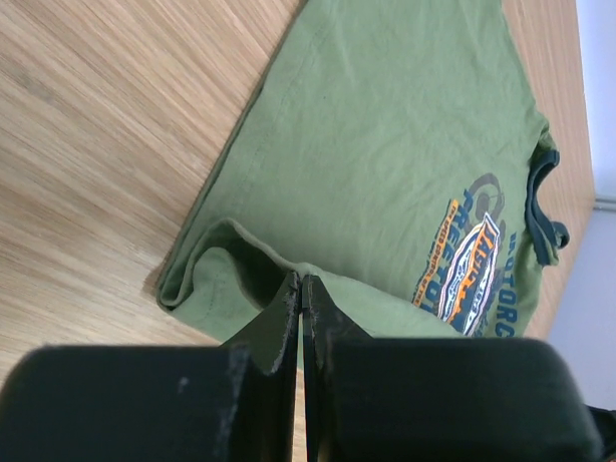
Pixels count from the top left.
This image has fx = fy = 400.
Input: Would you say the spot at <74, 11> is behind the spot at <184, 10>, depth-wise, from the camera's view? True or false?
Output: False.
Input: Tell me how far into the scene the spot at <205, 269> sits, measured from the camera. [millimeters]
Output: Approximately 201 millimeters.
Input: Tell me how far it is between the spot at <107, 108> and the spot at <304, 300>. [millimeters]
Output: Approximately 118 millimeters.
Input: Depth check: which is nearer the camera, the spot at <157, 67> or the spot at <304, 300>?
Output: The spot at <304, 300>.
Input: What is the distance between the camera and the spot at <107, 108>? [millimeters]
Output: Approximately 164 millimeters.
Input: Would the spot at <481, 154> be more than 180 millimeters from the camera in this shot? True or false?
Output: True.
